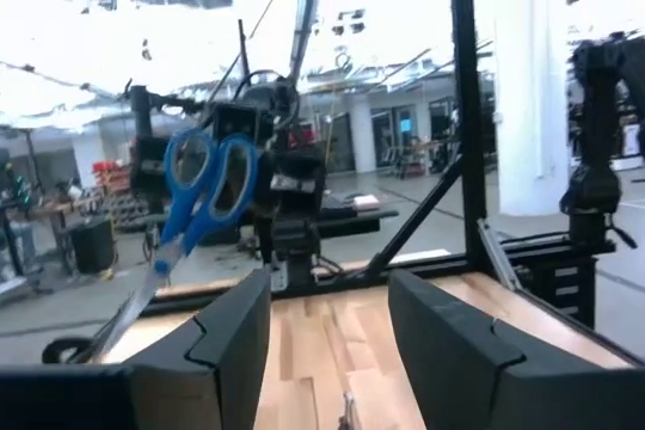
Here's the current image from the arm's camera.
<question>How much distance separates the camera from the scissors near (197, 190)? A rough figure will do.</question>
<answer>255 mm</answer>
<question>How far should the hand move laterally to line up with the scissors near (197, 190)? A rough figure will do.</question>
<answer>Left: 75 mm</answer>
